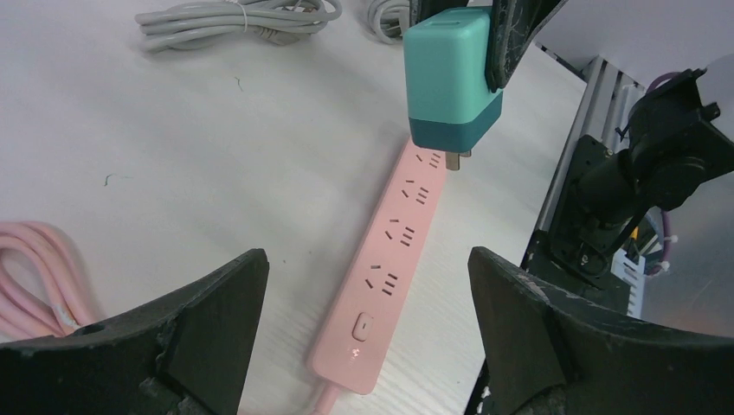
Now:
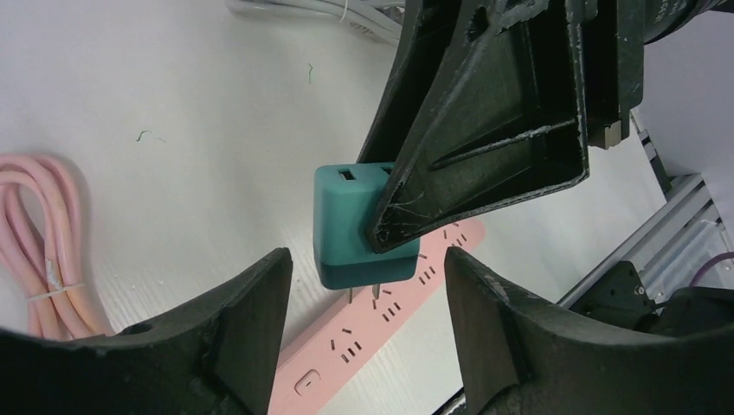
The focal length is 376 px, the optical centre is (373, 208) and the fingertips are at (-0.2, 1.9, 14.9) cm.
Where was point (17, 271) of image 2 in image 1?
[26, 329]
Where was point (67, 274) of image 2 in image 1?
[81, 311]
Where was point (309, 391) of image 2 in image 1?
[368, 333]
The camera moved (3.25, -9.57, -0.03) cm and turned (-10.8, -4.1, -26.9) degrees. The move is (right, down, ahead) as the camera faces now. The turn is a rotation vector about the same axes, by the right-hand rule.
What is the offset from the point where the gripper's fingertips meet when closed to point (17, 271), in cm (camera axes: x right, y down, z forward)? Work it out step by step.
Match in image 1: (26, 329)
Lens distortion: small
Corrected for the turn = (26, 329) rotated by (10.8, 4.1, 26.9) degrees = (73, 101)
Parallax in y = 101 - 271 = -170 px
Pixels from centre = 101 - 208 = -107 px
Depth = (focal length * move down - pixels from centre * move ahead) / parallax = (376 * (-9.57) - (-107) * (-0.03)) / (-170) = (-3598.32 - 3.21) / (-170) = -3601.53 / (-170) = 21.2 cm
Right of the camera ≈ -20.3 cm
Down from the camera ≈ 3.6 cm
From the fingertips = (right, down, depth) - fingertips = (-20.3, 3.6, 21.2) - (-0.2, 1.9, 14.9) = (-20.1, 1.7, 6.3) cm
Between the fingers? no
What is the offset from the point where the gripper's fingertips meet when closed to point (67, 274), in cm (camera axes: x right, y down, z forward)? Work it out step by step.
Match in image 1: (81, 311)
Lens distortion: small
Corrected for the turn = (81, 311) rotated by (10.8, 4.1, 26.9) degrees = (123, 109)
Parallax in y = 109 - 274 = -165 px
Pixels from centre = 109 - 208 = -99 px
Depth = (focal length * move down - pixels from centre * move ahead) / parallax = (376 * (-9.57) - (-99) * (-0.03)) / (-165) = (-3598.32 - 2.97) / (-165) = -3601.29 / (-165) = 21.8 cm
Right of the camera ≈ -18.0 cm
Down from the camera ≈ 3.9 cm
From the fingertips = (right, down, depth) - fingertips = (-18.0, 3.9, 21.8) - (-0.2, 1.9, 14.9) = (-17.8, 2.0, 6.9) cm
Between the fingers? no
